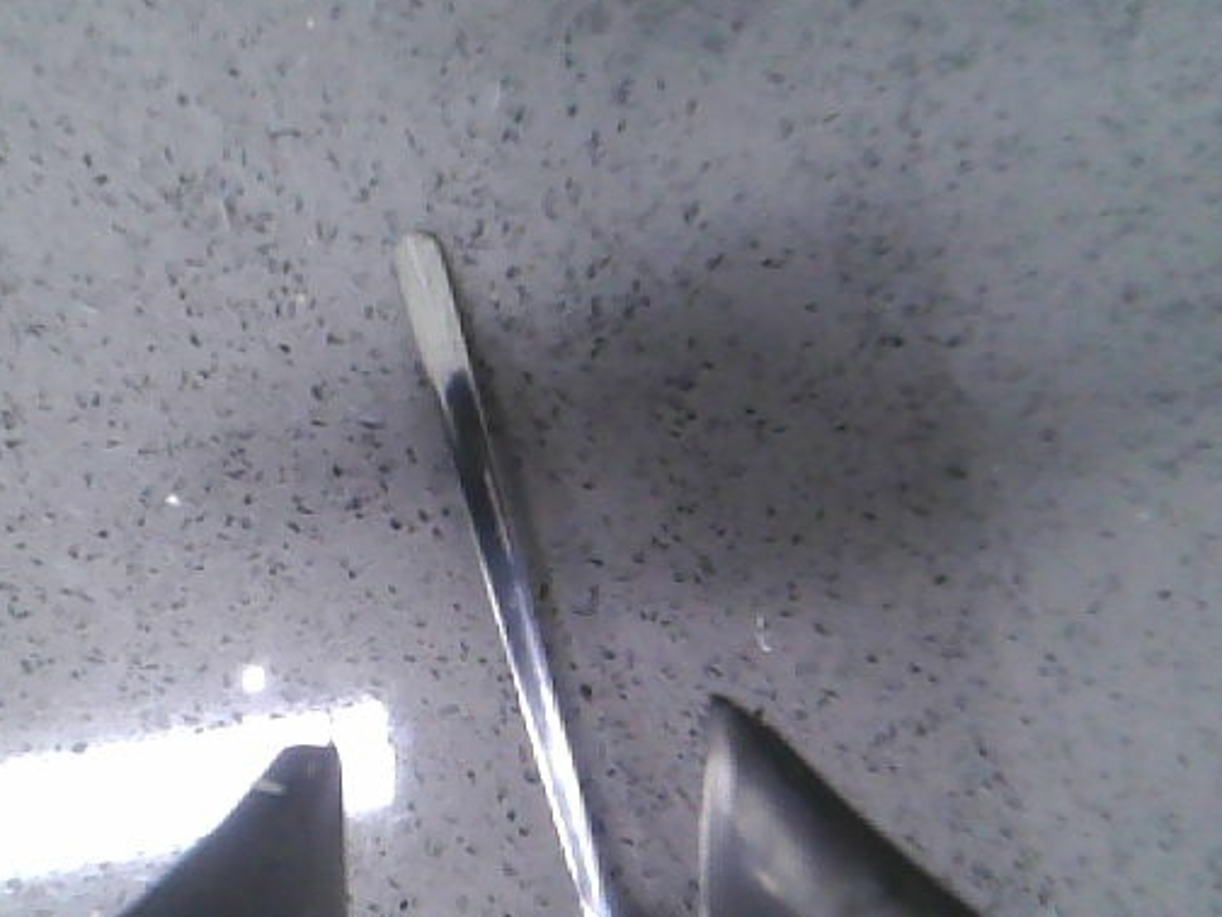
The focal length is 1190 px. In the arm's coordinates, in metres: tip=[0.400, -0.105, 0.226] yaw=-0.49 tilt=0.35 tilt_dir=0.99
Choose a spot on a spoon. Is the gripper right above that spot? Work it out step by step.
Spoon: at (524, 648)
Spot straight below the gripper: (512, 659)
Gap right in the image: about 0.002 m
Gap up in the image: about 0.002 m
Image right, in the arm's axes = (cos(yaw), sin(yaw)) = (cos(-0.49), sin(-0.49)) = (0.882, -0.471)
Image up, in the arm's axes = (-sin(yaw), cos(yaw)) = (0.471, 0.882)
Move = gap right * image right + gap up * image up = 0.002 * (0.882, -0.471) + 0.002 * (0.471, 0.882) = (0.003, 0.001) m
New position = tip + move = (0.400, -0.105) + (0.003, 0.001) = (0.403, -0.104) m
Distance to move = sqrt(0.003^2 + 0.001^2) = 0.003 m
Lined up (within 0.02 m)? 0.003 < 0.02, so yes
